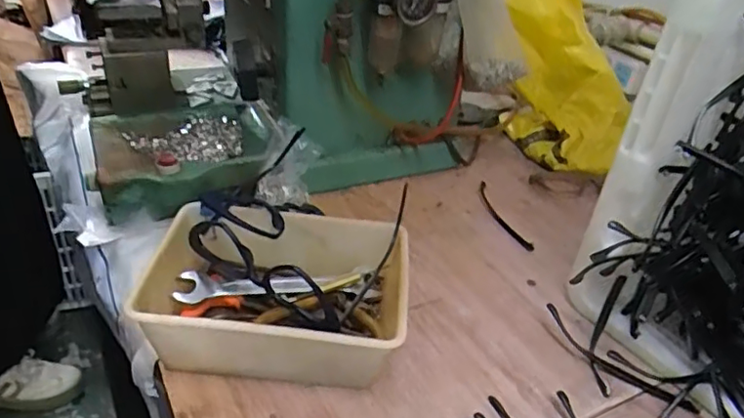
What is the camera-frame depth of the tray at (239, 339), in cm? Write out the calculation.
Opposite edges: (126, 302), (406, 332)
True size across the view ≈ 23.5 cm
Size in pixels = √((406 - 126)² + (332 - 302)²) = 282 px
Focal length ≈ 600 px
Distance = focal length × true size / size in pixels = 600 × 23.5 / 282 = 50.0 cm
